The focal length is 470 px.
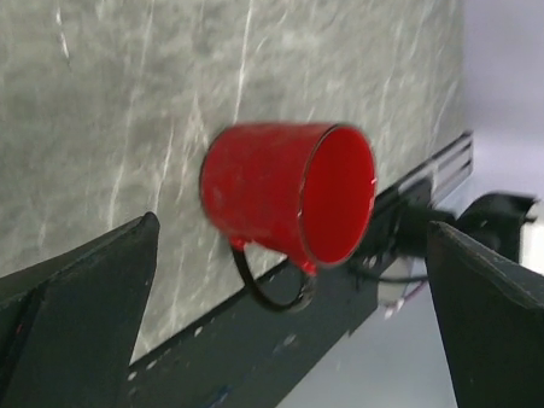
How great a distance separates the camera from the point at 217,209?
1.004 feet

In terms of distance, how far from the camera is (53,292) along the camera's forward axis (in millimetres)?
95

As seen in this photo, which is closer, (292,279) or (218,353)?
(218,353)

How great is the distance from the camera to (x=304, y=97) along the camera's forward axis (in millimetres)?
384

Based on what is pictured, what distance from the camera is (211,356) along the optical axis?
0.34 meters

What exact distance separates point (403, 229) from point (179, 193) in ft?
0.99

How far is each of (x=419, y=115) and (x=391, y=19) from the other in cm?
13.8

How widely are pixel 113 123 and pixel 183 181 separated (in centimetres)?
6.0

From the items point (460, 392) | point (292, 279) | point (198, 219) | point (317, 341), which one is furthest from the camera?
point (317, 341)

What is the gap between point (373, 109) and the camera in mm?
477

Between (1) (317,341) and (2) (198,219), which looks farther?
(1) (317,341)

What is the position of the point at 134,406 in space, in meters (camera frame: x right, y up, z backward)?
(-0.082, -0.121, -0.298)

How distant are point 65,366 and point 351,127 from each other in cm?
21.9

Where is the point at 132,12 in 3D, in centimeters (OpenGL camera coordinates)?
(-7.6, 10.4, -25.5)

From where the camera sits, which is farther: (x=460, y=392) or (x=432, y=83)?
(x=432, y=83)

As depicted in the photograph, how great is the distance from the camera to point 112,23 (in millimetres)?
248

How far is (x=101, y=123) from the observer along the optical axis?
25.4 cm

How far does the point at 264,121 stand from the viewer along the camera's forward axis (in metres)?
0.35

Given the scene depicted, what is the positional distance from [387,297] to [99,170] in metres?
0.40

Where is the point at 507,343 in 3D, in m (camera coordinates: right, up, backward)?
(0.043, -0.026, -0.085)

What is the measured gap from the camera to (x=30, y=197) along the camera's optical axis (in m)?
0.23

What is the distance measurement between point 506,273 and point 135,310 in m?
0.10

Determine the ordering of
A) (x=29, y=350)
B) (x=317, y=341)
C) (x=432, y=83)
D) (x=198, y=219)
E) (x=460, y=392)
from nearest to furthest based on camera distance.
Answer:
(x=29, y=350) < (x=460, y=392) < (x=198, y=219) < (x=317, y=341) < (x=432, y=83)
